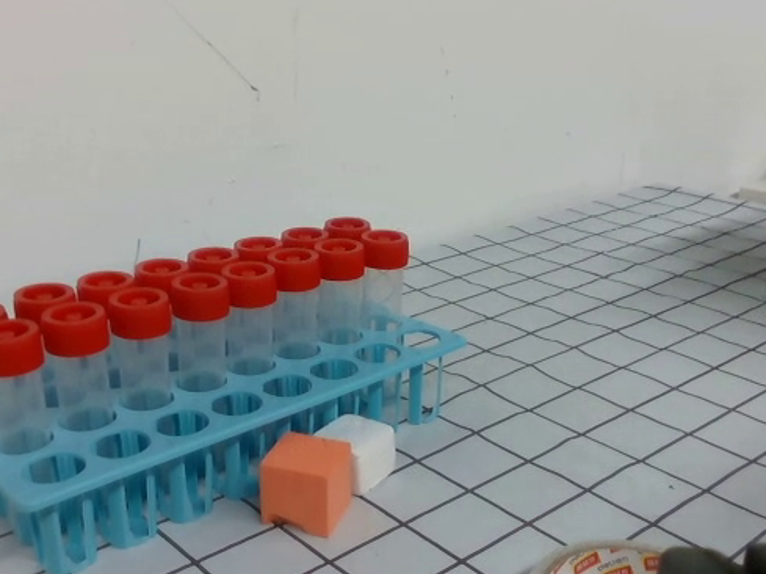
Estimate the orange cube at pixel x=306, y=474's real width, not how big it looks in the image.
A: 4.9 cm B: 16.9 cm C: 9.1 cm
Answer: A
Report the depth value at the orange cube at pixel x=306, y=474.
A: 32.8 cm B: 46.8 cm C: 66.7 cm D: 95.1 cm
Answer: B
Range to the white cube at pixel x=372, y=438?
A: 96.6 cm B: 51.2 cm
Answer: B
